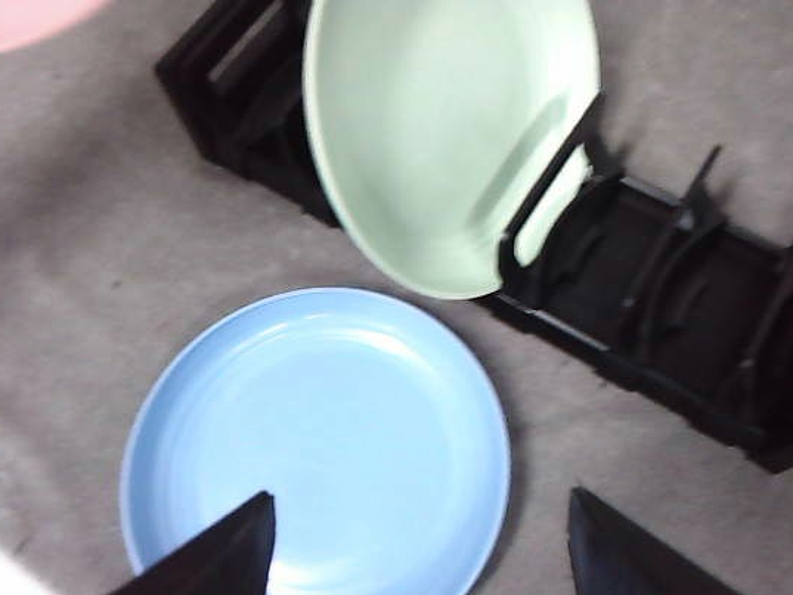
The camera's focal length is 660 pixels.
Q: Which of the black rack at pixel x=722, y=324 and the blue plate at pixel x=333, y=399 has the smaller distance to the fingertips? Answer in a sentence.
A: The blue plate is nearer.
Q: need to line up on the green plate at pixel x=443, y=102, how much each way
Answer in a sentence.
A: Translate 1.3 centimeters right and 6.8 centimeters up.
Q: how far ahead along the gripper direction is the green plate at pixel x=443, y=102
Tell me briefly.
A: Roughly 27.2 centimeters ahead of the tips.
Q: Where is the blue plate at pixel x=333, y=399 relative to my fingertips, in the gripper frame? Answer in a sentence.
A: Move 4.9 centimeters left, 8.9 centimeters down and 23.7 centimeters forward.
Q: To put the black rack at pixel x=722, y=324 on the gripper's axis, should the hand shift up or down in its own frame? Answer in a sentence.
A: In the tool frame, the vertical direction toward the black rack at pixel x=722, y=324 is down.
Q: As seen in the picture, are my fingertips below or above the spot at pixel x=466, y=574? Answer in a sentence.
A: The fingertips appear above the spot at pixel x=466, y=574 in the picture.
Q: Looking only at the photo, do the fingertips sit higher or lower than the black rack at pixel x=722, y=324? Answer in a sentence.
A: In the photo, the fingertips appear lower than the black rack at pixel x=722, y=324.
